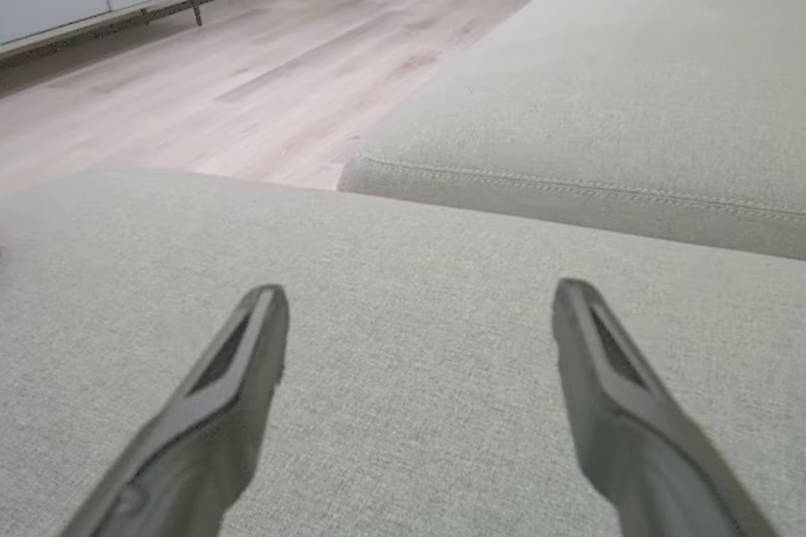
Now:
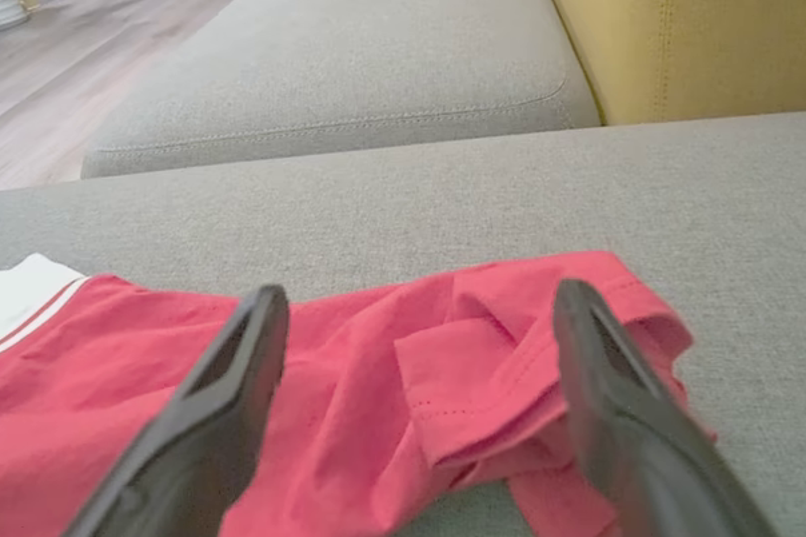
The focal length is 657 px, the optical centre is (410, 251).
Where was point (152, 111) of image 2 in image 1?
[428, 128]
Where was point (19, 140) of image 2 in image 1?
[269, 104]
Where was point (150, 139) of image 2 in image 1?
[421, 159]
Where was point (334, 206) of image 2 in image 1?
[672, 336]
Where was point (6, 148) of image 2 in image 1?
[256, 110]
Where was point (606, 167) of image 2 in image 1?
out of view
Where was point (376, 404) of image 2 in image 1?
out of view
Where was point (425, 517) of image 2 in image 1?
out of view
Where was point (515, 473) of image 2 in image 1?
out of view
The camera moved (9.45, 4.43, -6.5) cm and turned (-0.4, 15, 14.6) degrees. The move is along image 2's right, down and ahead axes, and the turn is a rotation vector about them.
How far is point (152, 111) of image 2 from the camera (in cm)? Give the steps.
In image 1: (428, 128)
Lens distortion: small
Without the rotation = (428, 128) rotated by (0.4, -15, -14.6) degrees = (221, 141)
Parallax in x = 221 - 152 = 69 px
Pixels from centre = 221 - 410 = -189 px
Depth = (focal length * move right - pixels from centre * move ahead) / parallax = (657 * 9.45 - (-189) * (-6.5)) / 69 = (6208.65 - 1228.5) / 69 = 4980.15 / 69 = 72.2 cm
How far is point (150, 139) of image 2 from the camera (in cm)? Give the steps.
In image 1: (421, 159)
Lens distortion: small
Without the rotation = (421, 159) rotated by (0.4, -15, -14.6) degrees = (222, 174)
Parallax in x = 222 - 150 = 72 px
Pixels from centre = 222 - 410 = -188 px
Depth = (focal length * move right - pixels from centre * move ahead) / parallax = (657 * 9.45 - (-188) * (-6.5)) / 72 = (6208.65 - 1222) / 72 = 4986.65 / 72 = 69.3 cm
